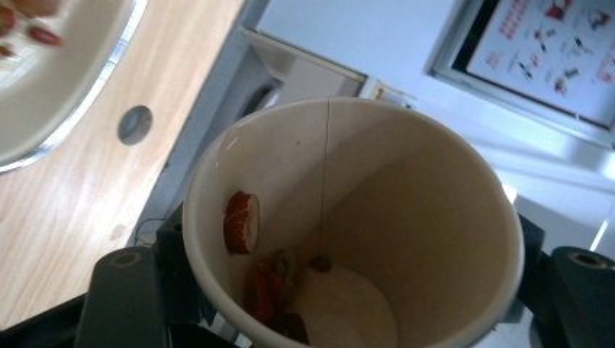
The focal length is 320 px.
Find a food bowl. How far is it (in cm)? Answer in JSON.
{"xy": [379, 192], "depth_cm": 12.0}
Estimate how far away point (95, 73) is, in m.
0.14
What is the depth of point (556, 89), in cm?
128.1
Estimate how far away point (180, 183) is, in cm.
170.5
